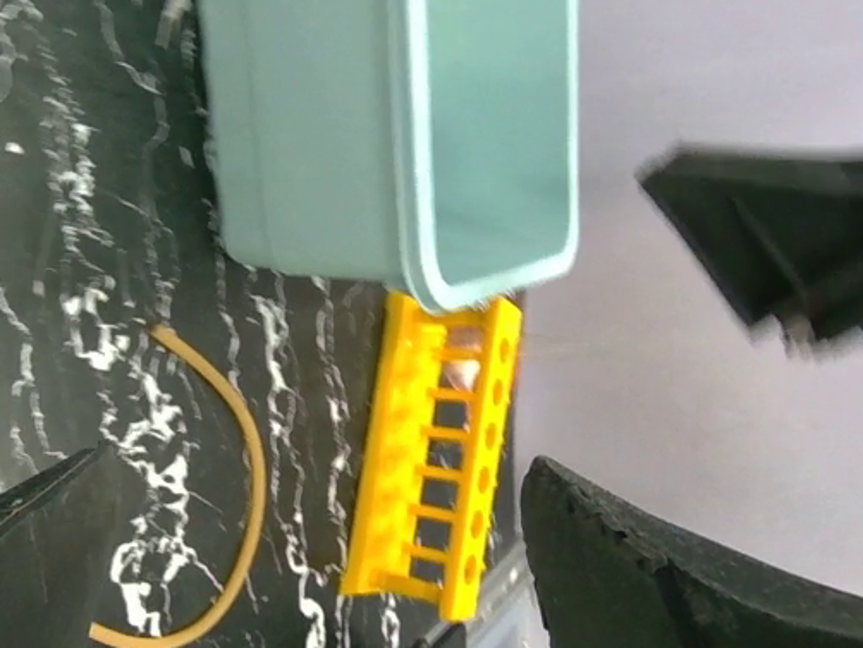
Left or right: where is the yellow rack seen at 385,550 relative to the jaws? Answer in a sentence.
In the photo, the yellow rack seen at 385,550 is found to the right of the gripper.
Give the straight-line distance between the teal bin seen at 391,54 and the tool tip. Roughly is fine. Answer in a sentence.
The distance separating the teal bin seen at 391,54 from the fingertips is 0.22m.
With 0.1m more along my pointing direction, would I still be short of the yellow rack seen at 385,550?
yes
